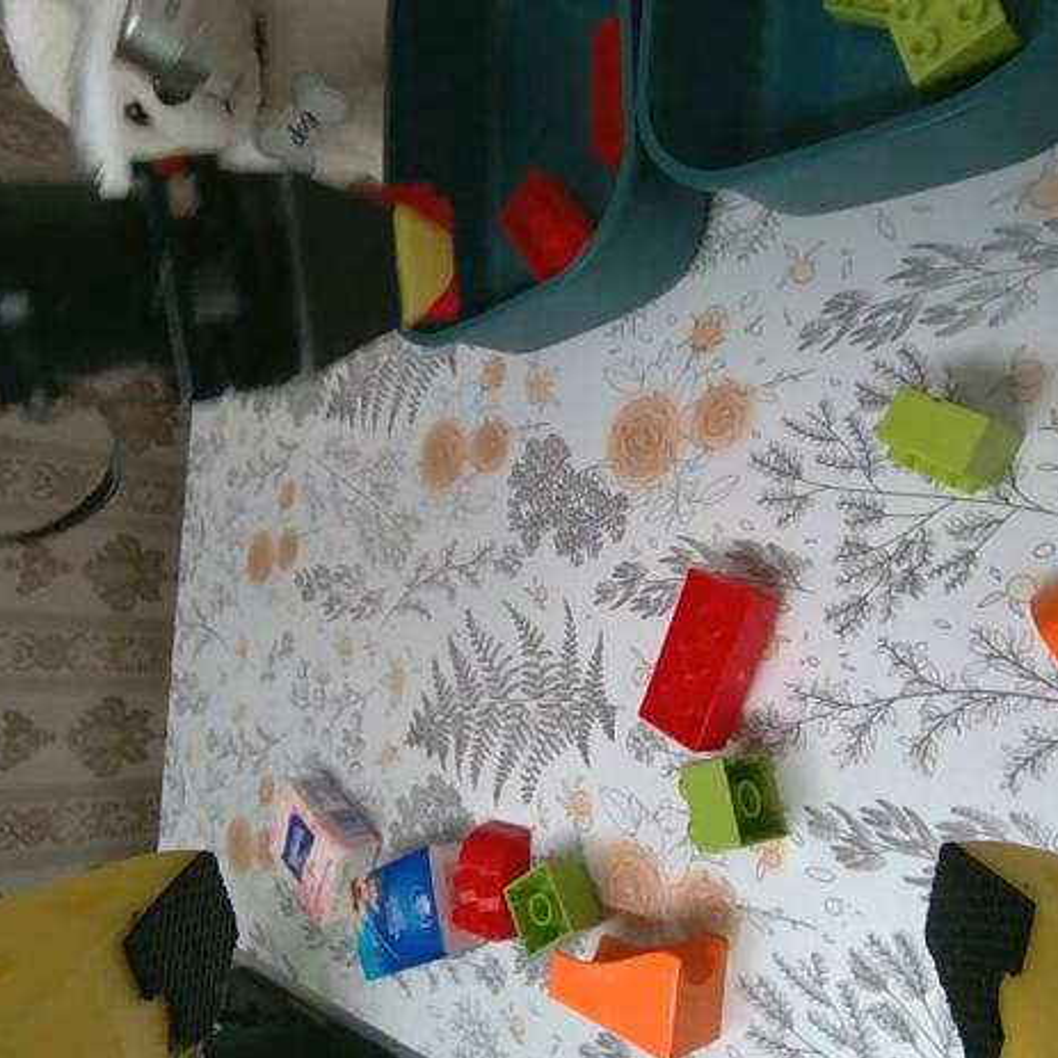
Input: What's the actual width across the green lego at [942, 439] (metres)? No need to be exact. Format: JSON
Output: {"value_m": 0.02}
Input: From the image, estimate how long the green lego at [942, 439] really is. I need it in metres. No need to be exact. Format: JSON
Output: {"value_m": 0.04}
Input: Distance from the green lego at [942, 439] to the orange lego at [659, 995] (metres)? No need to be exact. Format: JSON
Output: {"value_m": 0.22}
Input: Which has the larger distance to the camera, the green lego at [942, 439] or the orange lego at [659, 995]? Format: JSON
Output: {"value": "orange lego"}
